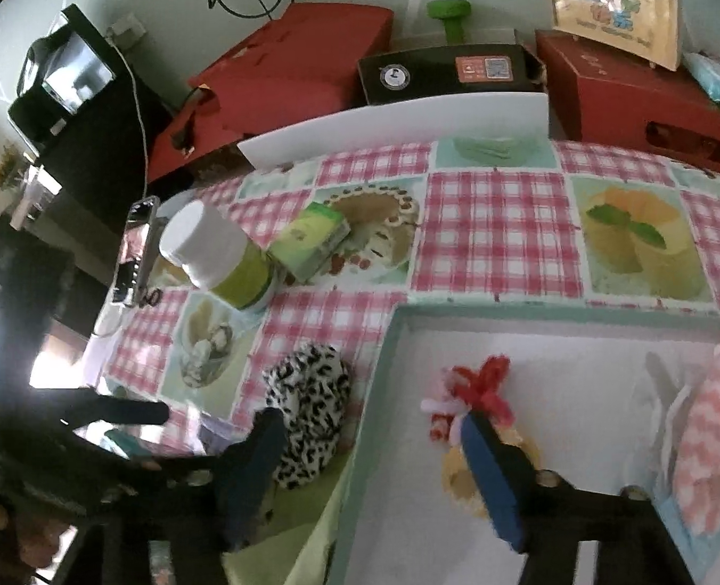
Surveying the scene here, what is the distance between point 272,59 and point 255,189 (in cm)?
18.7

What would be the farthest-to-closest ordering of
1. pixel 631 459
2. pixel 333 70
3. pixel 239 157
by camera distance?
pixel 239 157, pixel 333 70, pixel 631 459

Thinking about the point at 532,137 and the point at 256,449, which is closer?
the point at 256,449

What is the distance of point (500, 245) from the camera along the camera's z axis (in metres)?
0.22

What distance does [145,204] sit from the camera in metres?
0.41

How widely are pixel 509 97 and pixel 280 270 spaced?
28.7 centimetres

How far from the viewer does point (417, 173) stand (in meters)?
0.29

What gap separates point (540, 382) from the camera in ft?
0.53

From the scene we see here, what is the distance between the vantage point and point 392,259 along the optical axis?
9.80 inches

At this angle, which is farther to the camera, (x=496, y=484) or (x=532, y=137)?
(x=532, y=137)

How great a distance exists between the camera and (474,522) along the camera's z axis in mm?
135

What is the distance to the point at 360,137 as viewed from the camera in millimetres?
361

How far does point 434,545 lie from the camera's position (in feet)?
0.45

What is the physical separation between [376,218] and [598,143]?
0.28 m

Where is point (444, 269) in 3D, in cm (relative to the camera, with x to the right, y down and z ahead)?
(6.0, -1.7, 22.7)

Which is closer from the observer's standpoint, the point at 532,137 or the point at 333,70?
the point at 532,137

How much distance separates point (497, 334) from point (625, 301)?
9.7 cm

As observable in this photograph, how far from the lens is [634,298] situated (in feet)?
0.53

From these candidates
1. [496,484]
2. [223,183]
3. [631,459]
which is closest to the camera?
[496,484]

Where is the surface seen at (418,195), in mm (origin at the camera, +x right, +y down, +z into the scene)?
(50, -84, 273)

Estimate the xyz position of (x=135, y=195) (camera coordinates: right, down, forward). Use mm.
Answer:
(-472, -218, 553)

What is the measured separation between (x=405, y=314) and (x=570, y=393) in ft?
0.36

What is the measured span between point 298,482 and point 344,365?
7.9cm
